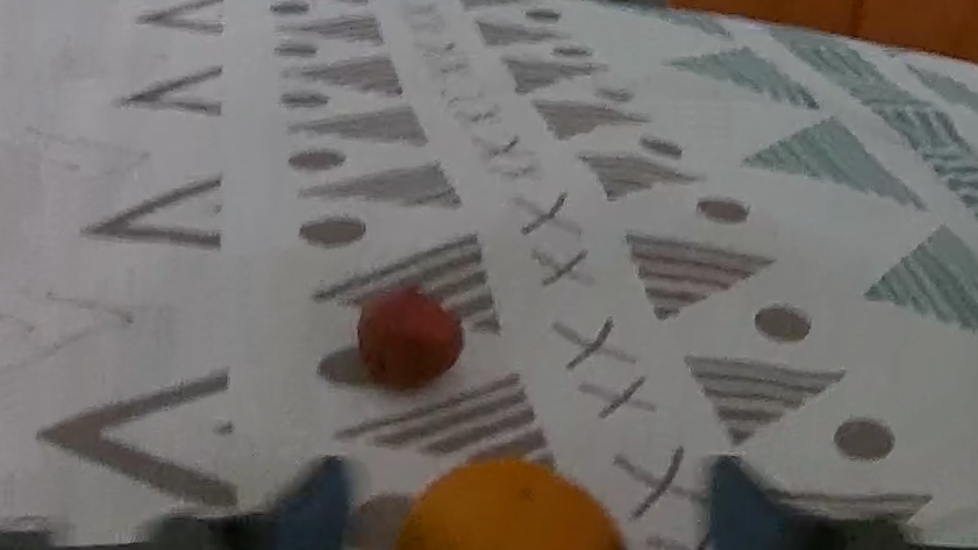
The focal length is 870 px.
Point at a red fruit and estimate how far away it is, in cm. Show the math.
Position in the image: (409, 334)
Opposite edges: (360, 359), (456, 317)
Span in the image = √((456 − 360)² + (359 − 317)²) = 105 px
Real span ≈ 2.5 cm
Distance = focal length × real span / span in the image = 870 × 2.5 / 105 = 20.7 cm
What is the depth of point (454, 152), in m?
0.291
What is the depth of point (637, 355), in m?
0.229
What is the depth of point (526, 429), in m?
0.201
